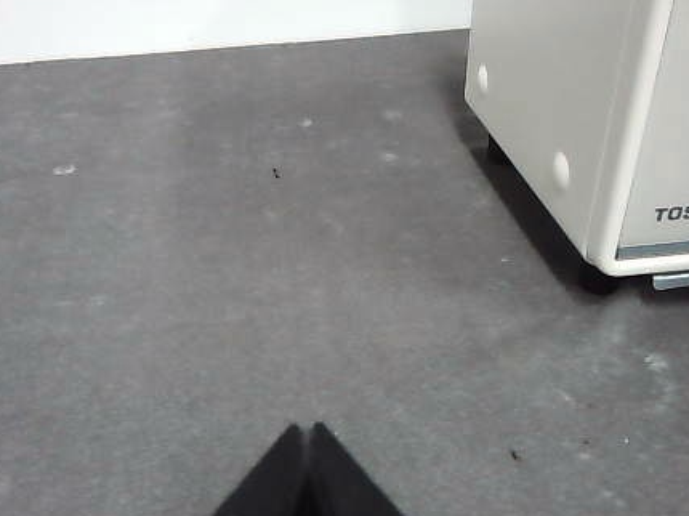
**How should I move — left/right, up/down — so the gripper aims at the toaster oven at (640, 39) in cm?**
Right 11.8 centimetres, up 5.6 centimetres

**How far ahead along the tool axis is the toaster oven at (640, 39) from the TCP in cm?**
Roughly 17.0 centimetres

